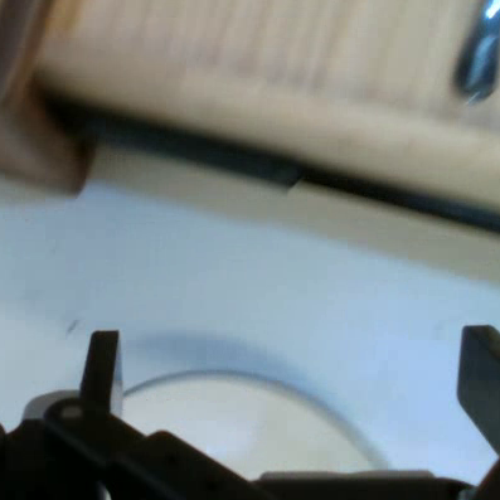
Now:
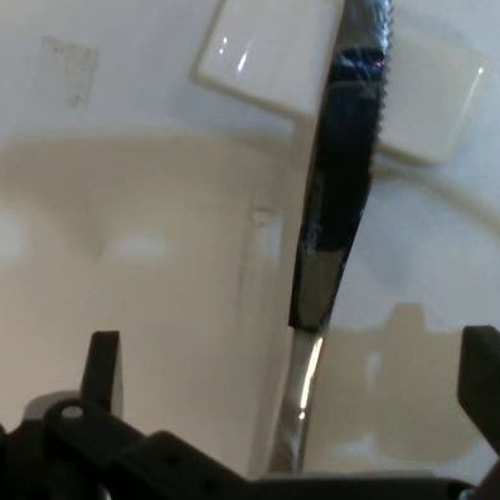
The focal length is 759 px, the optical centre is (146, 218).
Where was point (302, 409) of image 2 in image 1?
out of view
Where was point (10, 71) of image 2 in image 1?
out of view
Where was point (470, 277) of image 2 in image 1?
out of view
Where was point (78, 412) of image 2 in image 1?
on the gripper
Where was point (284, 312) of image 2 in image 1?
out of view
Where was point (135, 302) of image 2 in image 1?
out of view
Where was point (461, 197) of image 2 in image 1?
out of view
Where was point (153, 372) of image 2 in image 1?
out of view
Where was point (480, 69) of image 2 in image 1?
out of view
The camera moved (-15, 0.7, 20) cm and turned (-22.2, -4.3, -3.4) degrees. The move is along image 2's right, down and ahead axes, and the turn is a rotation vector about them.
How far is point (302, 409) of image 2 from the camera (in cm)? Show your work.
Match in image 1: out of view, so can't triangulate
Depth ≈ 23.0 cm
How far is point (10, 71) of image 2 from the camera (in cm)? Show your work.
Match in image 1: out of view, so can't triangulate
Depth ≈ 24.9 cm
